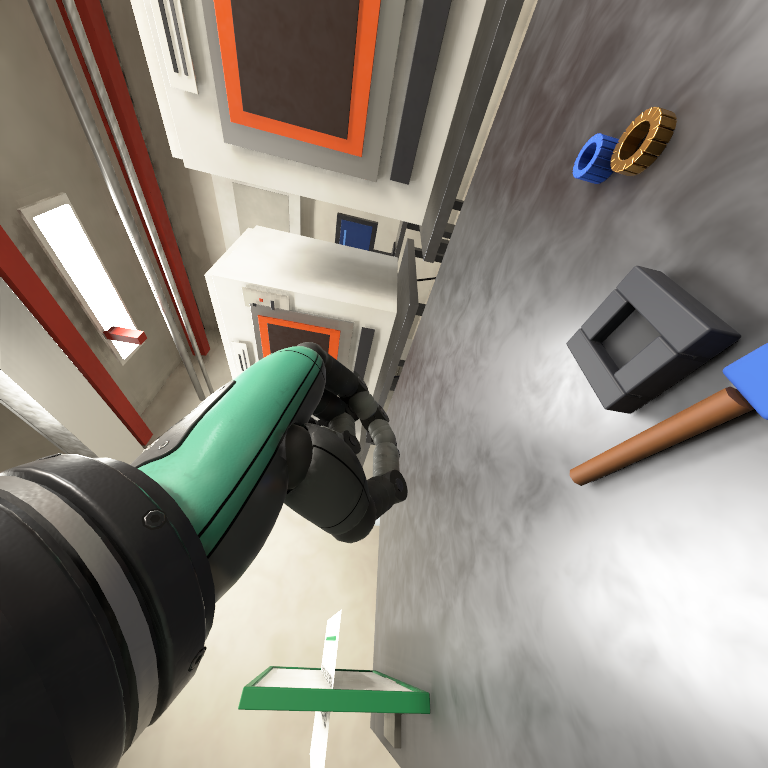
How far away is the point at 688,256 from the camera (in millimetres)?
205

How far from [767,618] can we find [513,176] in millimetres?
594

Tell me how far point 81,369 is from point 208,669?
314.6cm

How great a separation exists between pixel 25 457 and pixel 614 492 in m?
4.47

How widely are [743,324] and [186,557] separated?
0.28 meters

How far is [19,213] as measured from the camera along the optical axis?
220.4 centimetres

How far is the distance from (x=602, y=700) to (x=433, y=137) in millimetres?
1432

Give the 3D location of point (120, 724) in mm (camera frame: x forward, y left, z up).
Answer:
(44, 40, -52)

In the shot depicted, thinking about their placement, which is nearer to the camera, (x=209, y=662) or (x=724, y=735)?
(x=724, y=735)

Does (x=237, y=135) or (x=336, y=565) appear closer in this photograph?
(x=237, y=135)

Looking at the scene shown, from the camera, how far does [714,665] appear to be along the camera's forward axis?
0.16m

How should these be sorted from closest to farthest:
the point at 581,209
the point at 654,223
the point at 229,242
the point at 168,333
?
1. the point at 654,223
2. the point at 581,209
3. the point at 229,242
4. the point at 168,333

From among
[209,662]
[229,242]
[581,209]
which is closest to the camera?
[581,209]

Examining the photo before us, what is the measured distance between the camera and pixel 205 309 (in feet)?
17.46

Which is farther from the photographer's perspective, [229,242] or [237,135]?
[229,242]

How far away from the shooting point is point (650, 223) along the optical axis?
237 millimetres

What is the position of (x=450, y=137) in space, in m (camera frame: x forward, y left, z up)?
(1.203, -0.278, 1.029)

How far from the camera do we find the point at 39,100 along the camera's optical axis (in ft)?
7.89

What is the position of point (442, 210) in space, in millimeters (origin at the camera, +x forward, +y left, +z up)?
(1180, -239, 710)

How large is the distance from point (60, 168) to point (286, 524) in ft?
14.10

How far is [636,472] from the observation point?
21.5 centimetres

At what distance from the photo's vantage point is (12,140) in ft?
7.46

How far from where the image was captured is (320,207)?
3.99 metres
